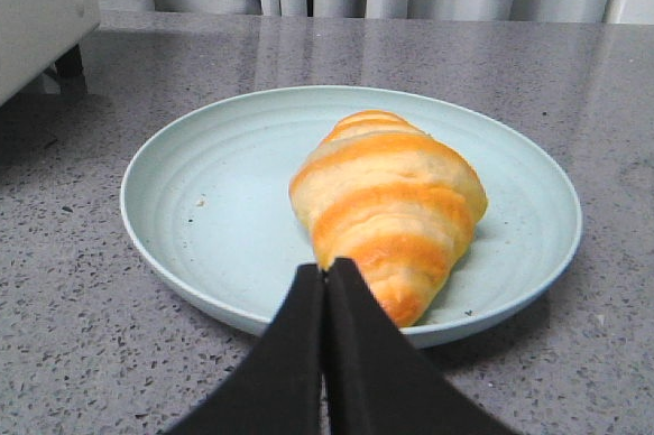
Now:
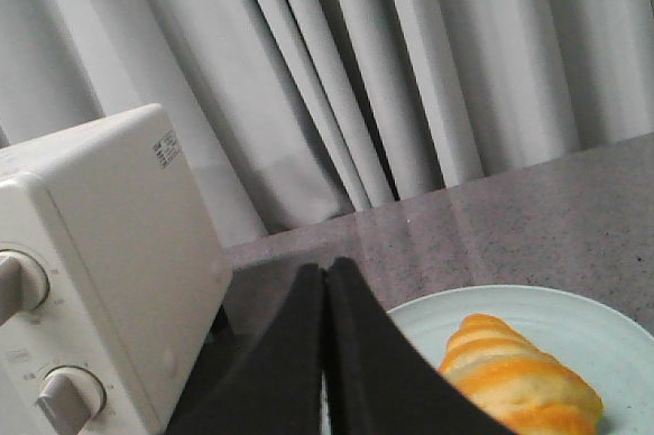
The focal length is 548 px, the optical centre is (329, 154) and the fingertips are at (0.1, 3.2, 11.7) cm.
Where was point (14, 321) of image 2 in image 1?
out of view
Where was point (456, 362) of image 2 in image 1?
[344, 133]
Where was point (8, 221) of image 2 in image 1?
out of view
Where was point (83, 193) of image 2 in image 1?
out of view
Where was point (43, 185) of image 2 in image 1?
out of view
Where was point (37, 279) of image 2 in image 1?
out of view
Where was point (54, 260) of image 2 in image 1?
out of view
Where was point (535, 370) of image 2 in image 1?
[434, 149]
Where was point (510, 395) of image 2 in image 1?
[400, 166]
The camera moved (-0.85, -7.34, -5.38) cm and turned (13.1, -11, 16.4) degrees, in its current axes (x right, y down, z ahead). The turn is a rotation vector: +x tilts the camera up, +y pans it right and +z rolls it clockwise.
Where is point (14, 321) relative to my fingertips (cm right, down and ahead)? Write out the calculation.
Same point in image 1: out of view, so can't triangulate
Depth ≈ 30.3 cm
Right of the camera ≈ -17.3 cm
Down from the camera ≈ 9.1 cm
Offset = (right, down, depth) − fingertips = (-17.3, 9.1, 30.3) − (0.1, 3.2, 11.7) = (-17.4, 5.9, 18.6) cm
Between the fingers? no
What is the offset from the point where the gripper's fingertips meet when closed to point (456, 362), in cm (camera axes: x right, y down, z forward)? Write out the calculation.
Same point in image 1: (344, 133)
Lens distortion: small
With the camera's turn undone = (344, 133) rotated by (-13.1, 11, -16.4) degrees = (463, 240)
Disparity in y = 240 − 362 = -122 px
Pixels from centre = 240 − 154 = 86 px
Depth = (focal length × move down − pixels from centre × move ahead) ÷ disparity = (548 × (-7.34) − 86 × (-5.38)) ÷ (-122) = (-4022.32 − (-462.68)) ÷ (-122) = -3559.64 ÷ (-122) = 29.2 cm
Right of the camera = (x − centre x) × depth ÷ focal length = (456 − 329) × 29.2 ÷ 548 = 6.8 cm
Down from the camera = (y − centre y) × depth ÷ focal length = (362 − 154) × 29.2 ÷ 548 = 11.1 cm
Offset = (right, down, depth) − fingertips = (6.8, 11.1, 29.2) − (0.1, 3.2, 11.7) = (6.7, 7.9, 17.5) cm
Between the fingers? no
